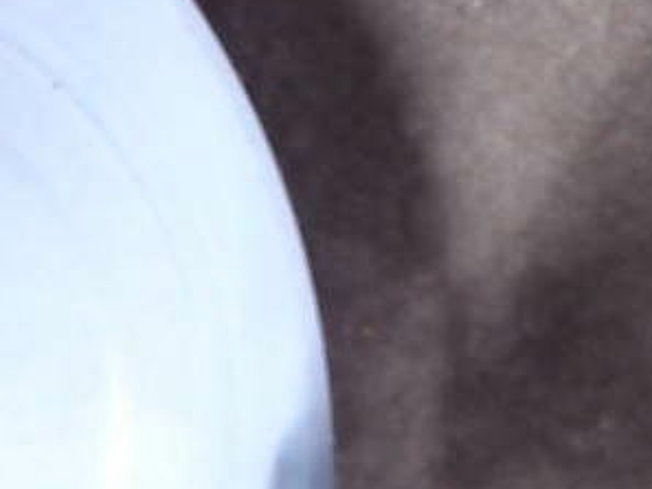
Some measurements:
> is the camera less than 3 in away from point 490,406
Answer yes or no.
No.
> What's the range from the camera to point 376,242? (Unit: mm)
About 151 mm.
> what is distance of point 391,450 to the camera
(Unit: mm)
About 149 mm.
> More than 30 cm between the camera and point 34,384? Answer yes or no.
No.
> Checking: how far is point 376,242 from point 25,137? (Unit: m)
About 0.060 m.
